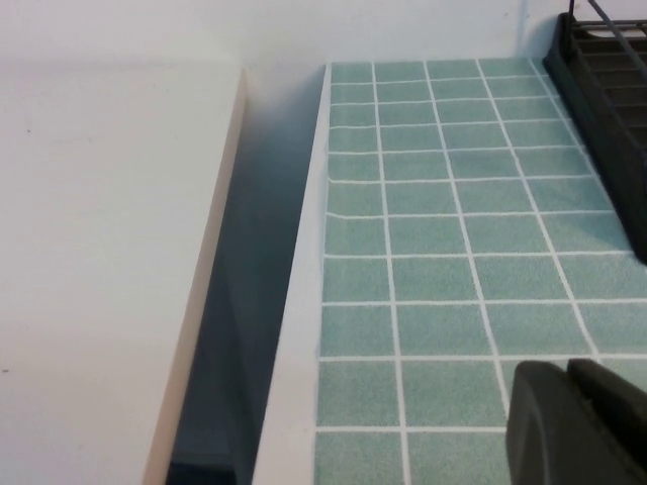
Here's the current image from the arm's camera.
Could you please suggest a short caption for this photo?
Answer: Tiled surface beside a pale panel
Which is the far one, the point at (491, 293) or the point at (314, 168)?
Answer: point at (314, 168)
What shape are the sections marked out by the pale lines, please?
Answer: They are rectangular.
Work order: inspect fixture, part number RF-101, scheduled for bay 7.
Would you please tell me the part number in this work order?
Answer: RF-101
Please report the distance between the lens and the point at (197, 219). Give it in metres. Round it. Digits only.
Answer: 0.48
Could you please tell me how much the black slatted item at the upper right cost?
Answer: I'm sorry, but the photo doesn't show what it cost.
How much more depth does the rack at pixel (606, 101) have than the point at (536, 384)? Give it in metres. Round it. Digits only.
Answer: 0.41
